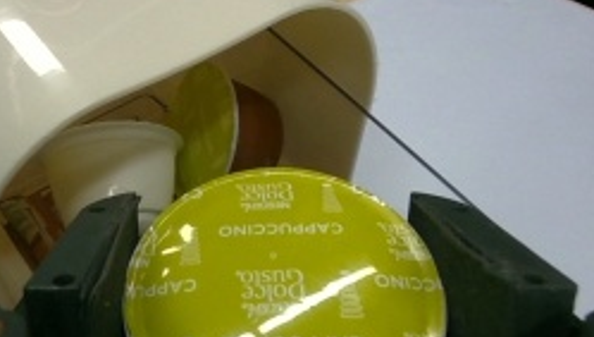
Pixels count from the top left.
Let me check the distance from the surface at (60, 280) to the surface at (521, 63). Round it. Write numbers in words. -> Fifty centimetres
The surface at (60, 280) or the surface at (521, 63), which one's closer? -> The surface at (60, 280)
the surface at (401, 285) further from lens than the surface at (552, 252) -> No
Depth-wise, which is further back, the surface at (363, 146) or the surface at (194, 233)? -> The surface at (363, 146)
How far away from the viewer does the surface at (523, 278) sit? Round it. Write numbers in words. -> Eight centimetres
